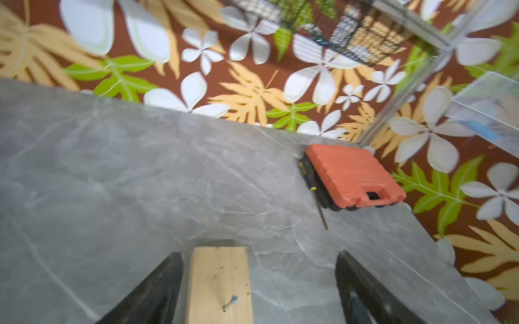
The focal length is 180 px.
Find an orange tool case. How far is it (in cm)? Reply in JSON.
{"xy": [350, 181], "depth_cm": 47.2}
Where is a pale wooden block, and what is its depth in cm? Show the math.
Pixel: (219, 276)
Opposite edges: (189, 285), (249, 285)
Size in the image = 249 - 189 = 60 px
Physical size: about 7.9 cm
Depth = focal length * physical size / size in the image = 180 * 7.9 / 60 = 23.7 cm
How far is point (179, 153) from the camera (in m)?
0.409
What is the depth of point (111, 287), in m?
0.229
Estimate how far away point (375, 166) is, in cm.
58.0
